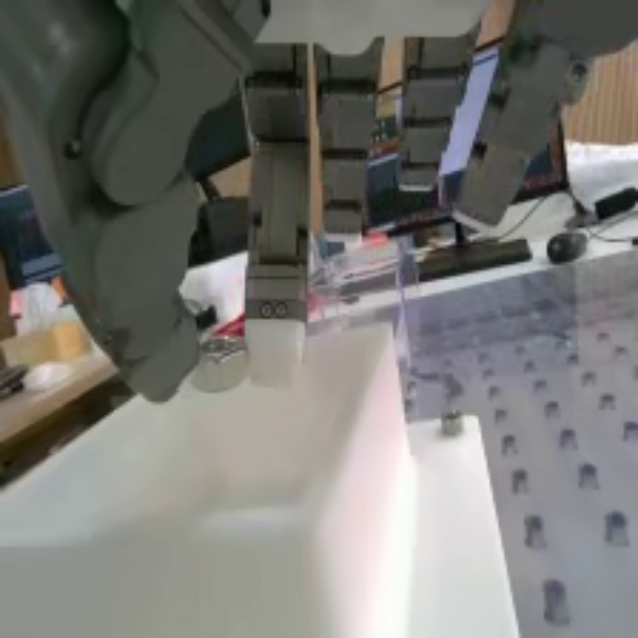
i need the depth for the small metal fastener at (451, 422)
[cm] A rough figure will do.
19 cm

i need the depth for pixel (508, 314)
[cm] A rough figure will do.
34 cm

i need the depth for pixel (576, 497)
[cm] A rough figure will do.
14 cm

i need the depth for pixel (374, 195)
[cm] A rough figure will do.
114 cm

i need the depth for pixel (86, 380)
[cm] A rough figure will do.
84 cm

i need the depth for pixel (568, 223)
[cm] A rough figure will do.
106 cm

